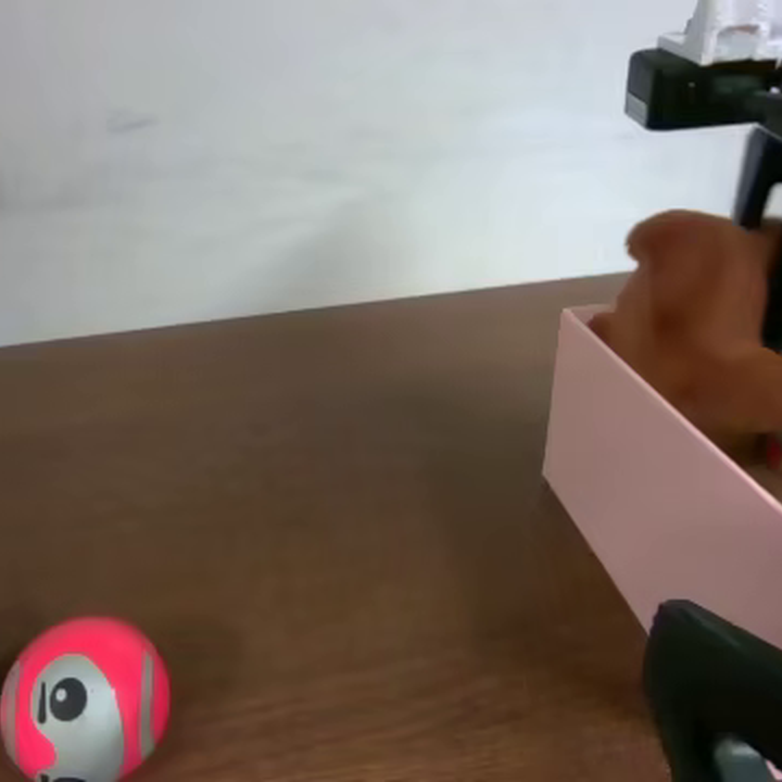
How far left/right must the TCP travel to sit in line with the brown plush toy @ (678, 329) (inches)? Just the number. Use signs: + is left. -6.2
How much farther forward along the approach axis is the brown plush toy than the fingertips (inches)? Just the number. 8.7
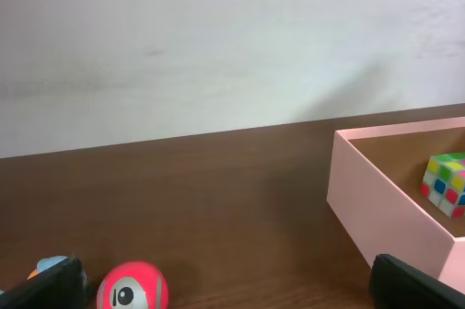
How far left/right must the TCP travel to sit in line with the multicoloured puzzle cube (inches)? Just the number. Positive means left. -9.9
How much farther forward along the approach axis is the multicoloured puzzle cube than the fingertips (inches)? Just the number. 8.2
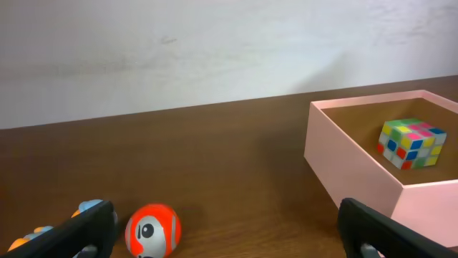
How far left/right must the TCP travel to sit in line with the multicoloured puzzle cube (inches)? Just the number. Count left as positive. -9.9
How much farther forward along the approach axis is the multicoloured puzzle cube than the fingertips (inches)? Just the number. 8.2
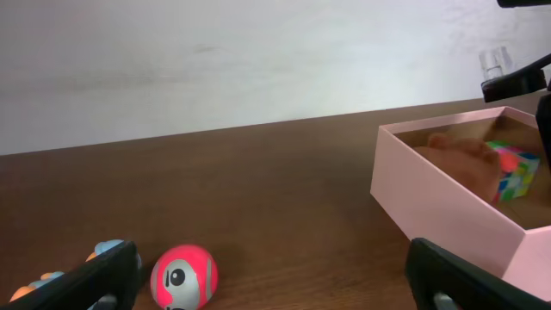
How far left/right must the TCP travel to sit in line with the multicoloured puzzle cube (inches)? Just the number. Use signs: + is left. -11.3
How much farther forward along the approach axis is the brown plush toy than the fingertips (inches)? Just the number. 7.9
